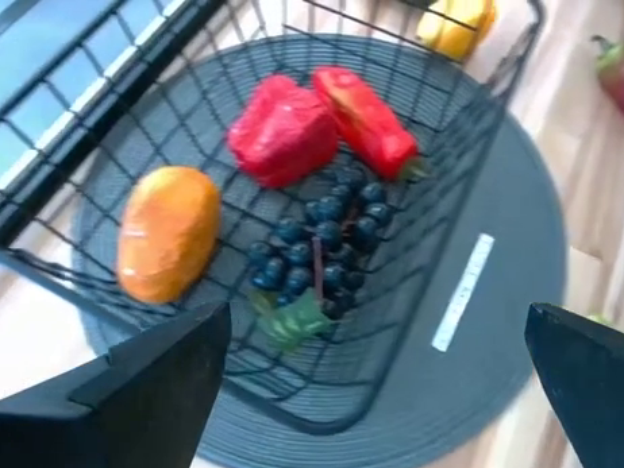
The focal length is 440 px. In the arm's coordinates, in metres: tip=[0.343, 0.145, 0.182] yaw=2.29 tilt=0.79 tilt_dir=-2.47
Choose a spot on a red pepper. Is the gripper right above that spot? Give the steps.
Red pepper: pixel (280, 128)
Spot straight below the gripper: (353, 401)
Error right in the image ~ -0.051 m
Error up in the image ~ 0.171 m
Image right, in the arm's axes = (cos(yaw), sin(yaw)) = (cos(2.29), sin(2.29)) = (-0.659, 0.752)
Image up, in the arm's axes = (-sin(yaw), cos(yaw)) = (-0.752, -0.659)
Move = error right * image right + error up * image up = -0.051 * (-0.659, 0.752) + 0.171 * (-0.752, -0.659) = (-0.095, -0.151) m
Target = tip + move = (0.343, 0.145) + (-0.095, -0.151) = (0.248, -0.006) m
Distance to move = sqrt((-0.095)**2 + (-0.151)**2) = 0.178 m
Lined up (within 0.02 m)? 0.178 >= 0.02, so no
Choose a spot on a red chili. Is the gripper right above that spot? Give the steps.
Red chili: pixel (366, 115)
Spot straight below the gripper: (353, 401)
Error right in the image ~ 0.010 m
Error up in the image ~ 0.200 m
Image right, in the arm's axes = (cos(yaw), sin(yaw)) = (cos(2.29), sin(2.29)) = (-0.659, 0.752)
Image up, in the arm's axes = (-sin(yaw), cos(yaw)) = (-0.752, -0.659)
Move = error right * image right + error up * image up = 0.010 * (-0.659, 0.752) + 0.200 * (-0.752, -0.659) = (-0.157, -0.124) m
Target = tip + move = (0.343, 0.145) + (-0.157, -0.124) = (0.186, 0.021) m
Distance to move = sqrt((-0.157)**2 + (-0.124)**2) = 0.200 m
Lined up (within 0.02 m)? 0.200 >= 0.02, so no
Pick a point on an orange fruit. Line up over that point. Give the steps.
Orange fruit: pixel (169, 232)
Spot straight below the gripper: (353, 401)
Error right in the image ~ -0.112 m
Error up in the image ~ 0.090 m
Image right, in the arm's axes = (cos(yaw), sin(yaw)) = (cos(2.29), sin(2.29)) = (-0.659, 0.752)
Image up, in the arm's axes = (-sin(yaw), cos(yaw)) = (-0.752, -0.659)
Move = error right * image right + error up * image up = -0.112 * (-0.659, 0.752) + 0.090 * (-0.752, -0.659) = (0.006, -0.144) m
Target = tip + move = (0.343, 0.145) + (0.006, -0.144) = (0.349, 0.001) m
Distance to move = sqrt(0.006**2 + (-0.144)**2) = 0.144 m
Lined up before the move (within 0.02 m)? 0.144 >= 0.02, so no
